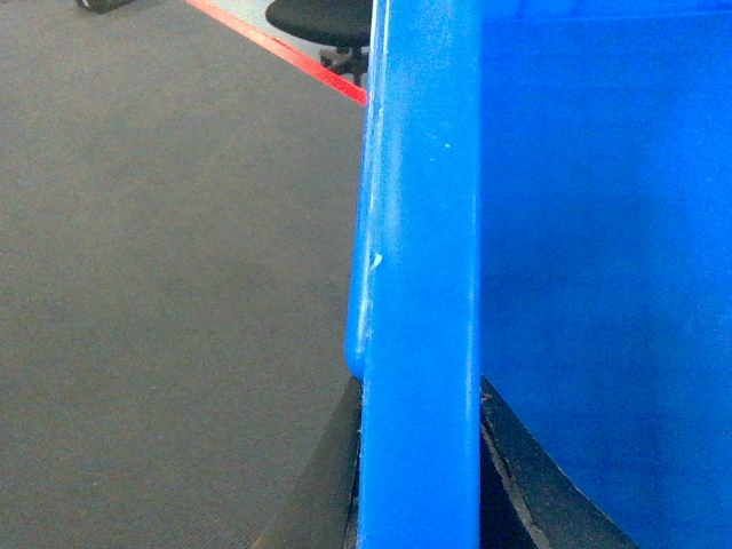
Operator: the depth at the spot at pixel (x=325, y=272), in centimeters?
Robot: 43.2 cm.
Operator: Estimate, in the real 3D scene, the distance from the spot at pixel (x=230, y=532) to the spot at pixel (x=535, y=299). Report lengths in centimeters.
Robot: It comes to 24.3 cm.
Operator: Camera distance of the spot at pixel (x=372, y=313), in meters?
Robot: I'd say 0.067 m.
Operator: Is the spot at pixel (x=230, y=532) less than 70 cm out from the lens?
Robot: yes
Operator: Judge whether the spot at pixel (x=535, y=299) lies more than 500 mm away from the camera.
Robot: no
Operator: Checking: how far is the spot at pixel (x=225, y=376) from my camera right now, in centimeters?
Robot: The camera is 36.4 cm from the spot at pixel (x=225, y=376).
